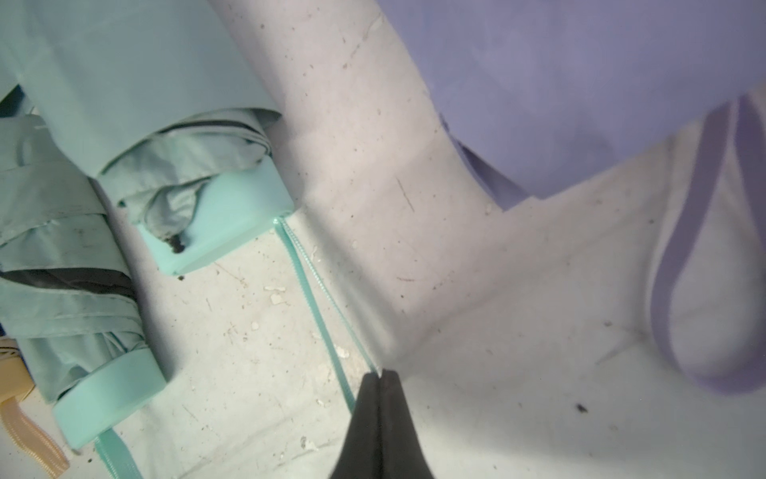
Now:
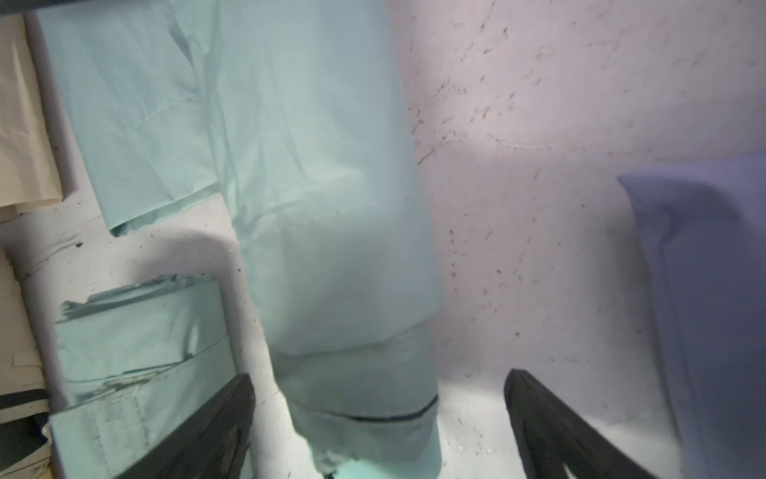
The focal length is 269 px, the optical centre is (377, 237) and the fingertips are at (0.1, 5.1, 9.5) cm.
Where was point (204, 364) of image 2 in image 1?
[39, 171]
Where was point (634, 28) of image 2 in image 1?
out of view
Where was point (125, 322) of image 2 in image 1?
out of view
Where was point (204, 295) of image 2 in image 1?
[31, 123]
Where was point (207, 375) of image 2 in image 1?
[45, 181]
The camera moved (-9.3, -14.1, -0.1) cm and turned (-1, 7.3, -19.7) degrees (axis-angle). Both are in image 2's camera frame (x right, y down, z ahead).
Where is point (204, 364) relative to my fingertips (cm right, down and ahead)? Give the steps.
Match in image 1: (39, 171)
Lens distortion: small
With the camera's turn undone = (39, 171) rotated by (1, -7.3, 19.7) degrees = (-14, 14)
Disparity in y = 14 - 364 = -350 px
Pixels from centre = 14 - 237 = -223 px
Depth = (focal length * move down - pixels from centre * move ahead) / disparity = (269 * (-14.1) - (-223) * (-0.1)) / (-350) = (-3792.9 - 22.3) / (-350) = -3815.2 / (-350) = 10.9 cm
Right of the camera ~ -7.0 cm
Down from the camera ~ 4.8 cm
From the fingertips = (right, down, depth) - fingertips = (-7.0, 4.8, 10.9) - (0.1, 5.1, 9.5) = (-7.1, -0.3, 1.4) cm
Between the fingers? no
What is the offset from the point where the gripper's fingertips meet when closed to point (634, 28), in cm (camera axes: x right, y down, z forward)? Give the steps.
Match in image 1: out of view, so can't triangulate
Depth ~ 10.3 cm
Right of the camera ~ 9.9 cm
Down from the camera ~ -7.5 cm
From the fingertips = (right, down, depth) - fingertips = (9.9, -7.5, 10.3) - (0.1, 5.1, 9.5) = (9.8, -12.6, 0.8) cm
Between the fingers? no
